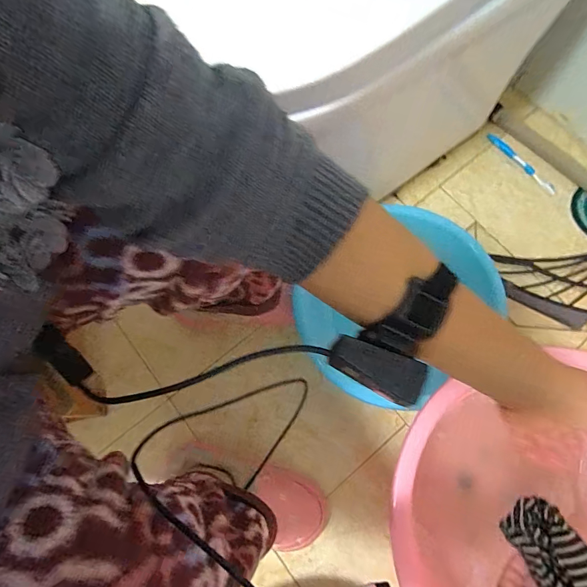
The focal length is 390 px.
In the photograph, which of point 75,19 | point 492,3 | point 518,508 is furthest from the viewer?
point 492,3

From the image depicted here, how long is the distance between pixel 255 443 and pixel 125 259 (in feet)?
1.61

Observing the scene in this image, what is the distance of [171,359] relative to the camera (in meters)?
0.74

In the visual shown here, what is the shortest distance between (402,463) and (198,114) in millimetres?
470

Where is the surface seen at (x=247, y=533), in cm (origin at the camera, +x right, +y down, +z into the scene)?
(-5.2, 26.9, 43.2)

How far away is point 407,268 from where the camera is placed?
261 millimetres

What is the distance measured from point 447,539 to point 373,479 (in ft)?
0.47

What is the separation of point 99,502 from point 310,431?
18.58 inches

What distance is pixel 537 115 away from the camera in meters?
0.90

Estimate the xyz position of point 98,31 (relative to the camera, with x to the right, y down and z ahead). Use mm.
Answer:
(-80, -107, 157)

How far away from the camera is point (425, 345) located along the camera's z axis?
29.8 centimetres

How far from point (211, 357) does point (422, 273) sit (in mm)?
556

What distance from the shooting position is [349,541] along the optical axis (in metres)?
0.64

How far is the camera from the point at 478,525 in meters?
0.63

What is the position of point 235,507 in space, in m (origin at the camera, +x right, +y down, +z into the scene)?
(-0.073, 0.268, 0.483)

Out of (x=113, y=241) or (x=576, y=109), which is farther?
(x=576, y=109)

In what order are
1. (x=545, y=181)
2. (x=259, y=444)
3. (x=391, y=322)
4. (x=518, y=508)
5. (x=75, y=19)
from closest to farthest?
(x=75, y=19)
(x=391, y=322)
(x=518, y=508)
(x=259, y=444)
(x=545, y=181)

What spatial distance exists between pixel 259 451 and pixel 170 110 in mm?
620

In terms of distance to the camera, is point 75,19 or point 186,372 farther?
point 186,372

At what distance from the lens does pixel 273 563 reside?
2.057 ft

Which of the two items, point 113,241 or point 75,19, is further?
point 113,241

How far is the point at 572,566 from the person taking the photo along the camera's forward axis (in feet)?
1.14

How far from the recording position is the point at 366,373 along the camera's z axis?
27.8cm
